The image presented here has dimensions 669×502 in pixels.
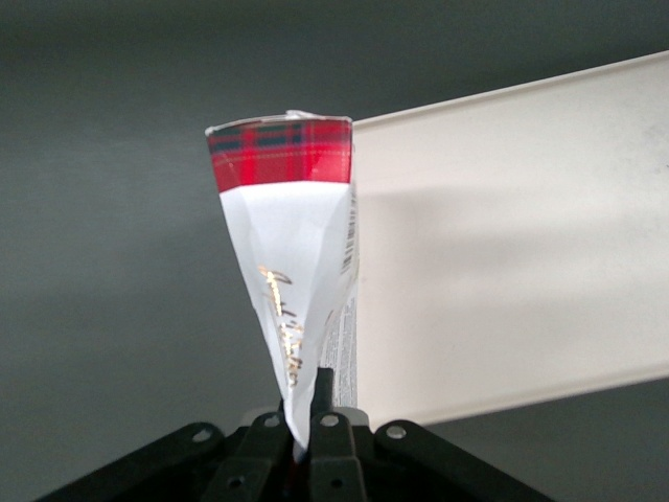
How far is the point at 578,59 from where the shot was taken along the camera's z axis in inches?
12.59

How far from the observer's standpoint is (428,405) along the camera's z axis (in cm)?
35.9

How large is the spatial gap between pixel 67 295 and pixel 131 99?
0.176 meters

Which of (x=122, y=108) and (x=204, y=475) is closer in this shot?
(x=204, y=475)

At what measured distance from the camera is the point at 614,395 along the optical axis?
0.358 metres

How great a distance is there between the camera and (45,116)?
33.0 cm

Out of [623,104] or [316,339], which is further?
[623,104]

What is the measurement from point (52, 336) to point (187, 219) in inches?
6.36

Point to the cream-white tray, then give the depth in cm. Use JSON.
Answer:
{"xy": [512, 241], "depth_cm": 34.0}

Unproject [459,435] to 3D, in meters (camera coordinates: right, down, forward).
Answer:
(0.110, 0.161, 0.363)

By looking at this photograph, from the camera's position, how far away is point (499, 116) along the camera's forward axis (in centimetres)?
32.6

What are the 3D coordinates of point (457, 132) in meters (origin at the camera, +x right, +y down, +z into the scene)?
(0.097, -0.101, 0.328)

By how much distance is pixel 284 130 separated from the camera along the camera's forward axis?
0.105 metres

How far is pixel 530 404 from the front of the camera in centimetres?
36.0

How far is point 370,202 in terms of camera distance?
33.7 centimetres

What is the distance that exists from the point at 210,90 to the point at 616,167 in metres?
0.337

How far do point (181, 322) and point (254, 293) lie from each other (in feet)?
0.893
